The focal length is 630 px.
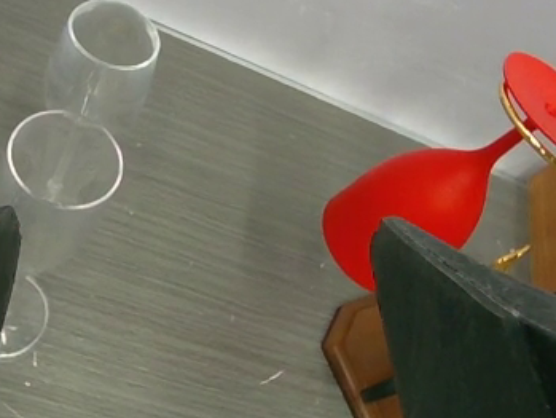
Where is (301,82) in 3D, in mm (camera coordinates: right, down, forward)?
(26, -144, 706)

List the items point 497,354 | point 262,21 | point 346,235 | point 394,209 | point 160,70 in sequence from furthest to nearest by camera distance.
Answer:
point 262,21 > point 160,70 > point 346,235 > point 394,209 > point 497,354

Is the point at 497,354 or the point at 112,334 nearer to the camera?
the point at 497,354

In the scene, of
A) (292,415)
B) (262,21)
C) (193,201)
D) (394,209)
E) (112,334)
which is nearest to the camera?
(394,209)

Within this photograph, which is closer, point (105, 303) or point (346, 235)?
point (346, 235)

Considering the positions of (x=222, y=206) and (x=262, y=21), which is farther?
(x=262, y=21)

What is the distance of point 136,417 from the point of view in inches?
17.42

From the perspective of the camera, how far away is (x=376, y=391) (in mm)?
525

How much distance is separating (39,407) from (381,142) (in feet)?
1.52

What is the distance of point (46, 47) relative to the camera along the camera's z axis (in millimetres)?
559

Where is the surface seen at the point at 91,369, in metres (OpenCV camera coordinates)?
(-0.134, 0.114, 0.443)

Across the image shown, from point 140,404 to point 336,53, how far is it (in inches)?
16.59

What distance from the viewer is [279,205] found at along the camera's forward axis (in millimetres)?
601

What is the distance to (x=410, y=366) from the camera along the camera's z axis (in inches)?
5.15

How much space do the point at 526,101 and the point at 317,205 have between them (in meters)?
0.31

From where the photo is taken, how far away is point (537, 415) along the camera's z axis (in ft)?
0.28

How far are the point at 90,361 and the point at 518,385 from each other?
1.315 ft

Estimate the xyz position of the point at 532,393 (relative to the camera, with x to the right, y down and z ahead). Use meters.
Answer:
(0.033, 0.023, 0.087)

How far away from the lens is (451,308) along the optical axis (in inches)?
4.34

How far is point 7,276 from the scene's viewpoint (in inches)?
5.40

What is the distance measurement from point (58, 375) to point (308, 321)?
8.58 inches

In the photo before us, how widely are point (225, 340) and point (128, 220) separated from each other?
0.12m

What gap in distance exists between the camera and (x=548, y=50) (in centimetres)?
66.4
